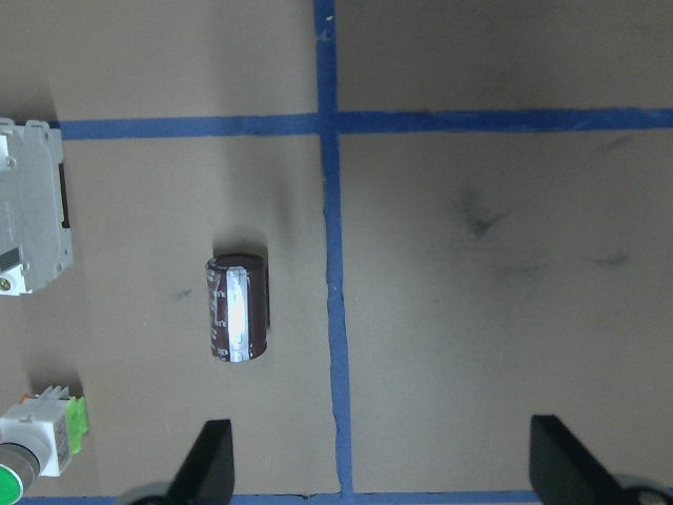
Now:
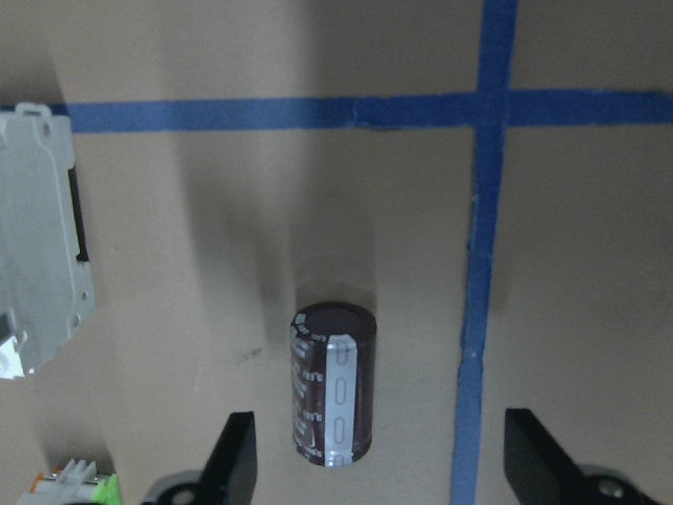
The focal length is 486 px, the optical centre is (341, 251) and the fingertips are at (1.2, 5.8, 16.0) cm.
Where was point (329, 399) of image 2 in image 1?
[230, 309]
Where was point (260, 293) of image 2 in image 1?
[189, 249]
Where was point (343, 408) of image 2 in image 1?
[240, 317]
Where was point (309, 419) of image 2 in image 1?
[218, 326]
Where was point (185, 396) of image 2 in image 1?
[137, 329]
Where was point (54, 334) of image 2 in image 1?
[45, 271]
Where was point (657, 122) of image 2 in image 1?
[428, 130]
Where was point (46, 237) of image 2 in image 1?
[43, 205]
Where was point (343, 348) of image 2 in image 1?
[237, 273]
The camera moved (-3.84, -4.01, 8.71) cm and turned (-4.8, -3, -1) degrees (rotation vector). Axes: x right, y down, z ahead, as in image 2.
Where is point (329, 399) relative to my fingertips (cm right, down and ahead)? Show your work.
Match in image 1: (230, 309)
Lens distortion: small
Without the rotation = (230, 309) rotated by (4.8, 3, 1) degrees = (256, 266)
Disparity in y = 266 - 399 = -133 px
Pixels from centre = 266 - 251 = 15 px
Depth = (focal length * move down - pixels from centre * move ahead) / disparity = (486 * (-4.01) - 15 * 8.71) / (-133) = (-1948.86 - 130.65) / (-133) = -2079.51 / (-133) = 15.6 cm
Right of the camera = (x - centre x) * depth / focal length = (329 - 341) * 15.6 / 486 = -0.4 cm
Down from the camera = (y - centre y) * depth / focal length = (399 - 251) * 15.6 / 486 = 4.8 cm
From the fingertips = (right, down, depth) - fingertips = (-0.4, 4.8, 15.6) - (1.2, 5.8, 16.0) = (-1.6, -1.0, -0.4) cm
Is that point where the fingertips would close? maybe
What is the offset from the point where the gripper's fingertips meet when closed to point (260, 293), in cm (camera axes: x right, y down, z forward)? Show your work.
Match in image 1: (189, 249)
Lens distortion: small
Without the rotation = (189, 249) rotated by (4.8, 3, 1) degrees = (216, 206)
Disparity in y = 206 - 293 = -87 px
Pixels from centre = 206 - 251 = -45 px
Depth = (focal length * move down - pixels from centre * move ahead) / disparity = (486 * (-4.01) - (-45) * 8.71) / (-87) = (-1948.86 - (-391.95)) / (-87) = -1556.91 / (-87) = 17.9 cm
Right of the camera = (x - centre x) * depth / focal length = (260 - 341) * 17.9 / 486 = -3.0 cm
Down from the camera = (y - centre y) * depth / focal length = (293 - 251) * 17.9 / 486 = 1.5 cm
From the fingertips = (right, down, depth) - fingertips = (-3.0, 1.5, 17.9) - (1.2, 5.8, 16.0) = (-4.2, -4.3, 1.9) cm
Is that point where the fingertips would close? no
